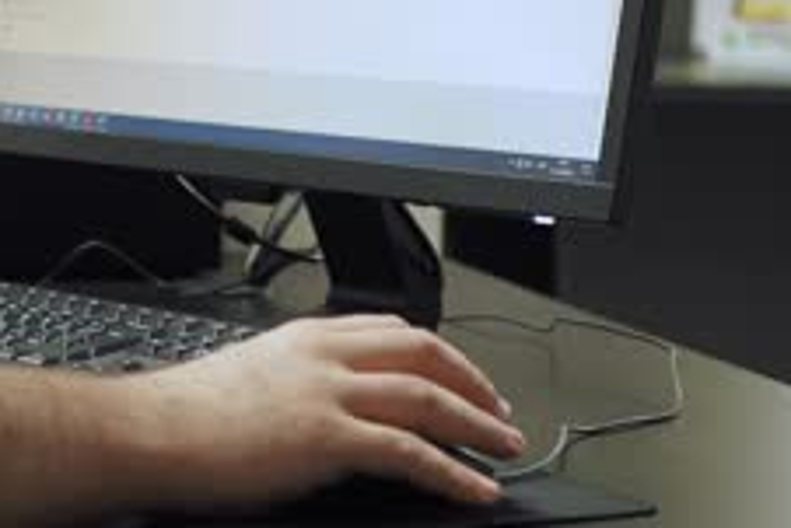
How far does the monitor stand lie from the point of view of this shot (m)? Roughly is fine. Answer: Around 2.1 m.
How far does the point at (113,64) lie from the point of view of this shot (m)? Roughly is fine. Answer: Around 2.2 m.
How far does the point at (180,138) lie from the point of view of this shot (m)? Roughly is fine. Answer: Around 2.1 m.
How far does the point at (5,99) lie from the point of view of this shot (m)? Roughly is fine. Answer: Around 2.2 m.
